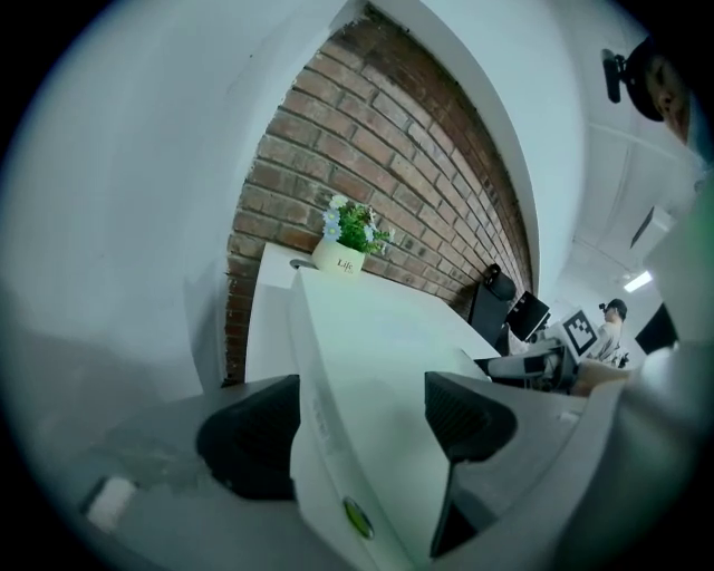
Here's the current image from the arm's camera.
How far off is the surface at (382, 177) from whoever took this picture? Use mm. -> Approximately 398 millimeters
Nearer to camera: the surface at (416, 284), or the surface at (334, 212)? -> The surface at (334, 212)
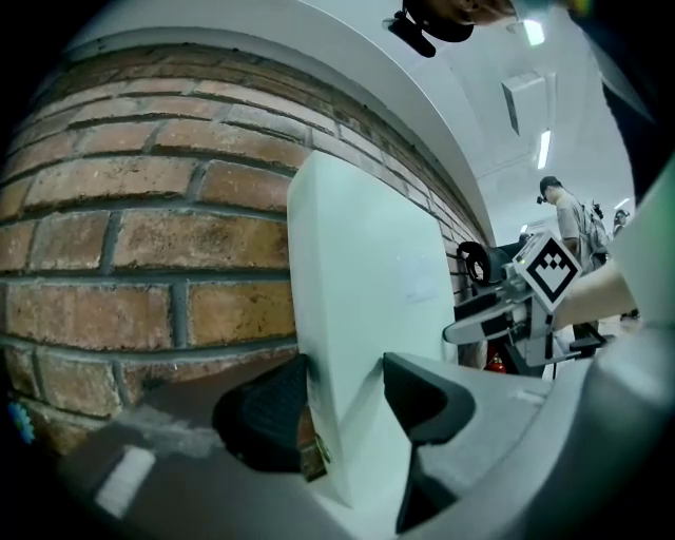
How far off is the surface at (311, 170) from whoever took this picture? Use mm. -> Approximately 97 millimeters
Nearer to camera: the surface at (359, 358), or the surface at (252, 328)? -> The surface at (359, 358)
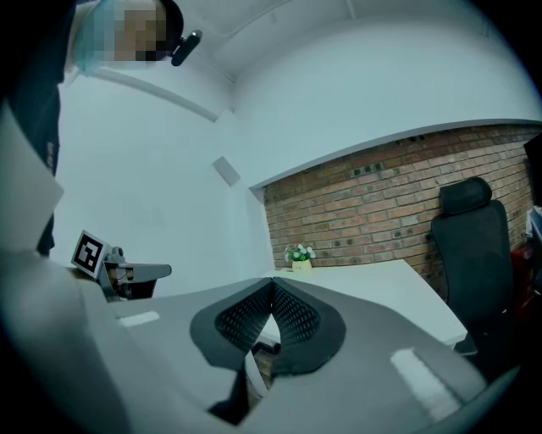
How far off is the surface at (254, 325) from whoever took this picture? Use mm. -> Approximately 83 millimeters
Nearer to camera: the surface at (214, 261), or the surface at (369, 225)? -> The surface at (369, 225)
